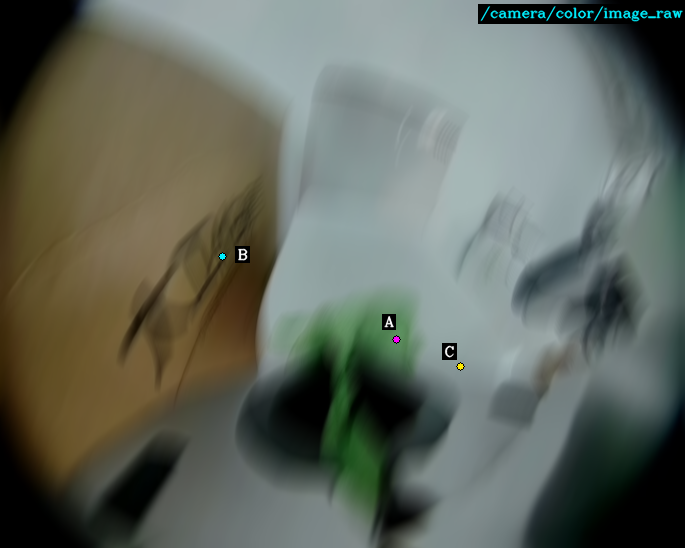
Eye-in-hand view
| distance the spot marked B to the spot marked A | 26.6 cm. |
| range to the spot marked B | 22.0 cm. |
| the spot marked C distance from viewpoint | 15.3 cm. |
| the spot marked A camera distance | 12.5 cm. |
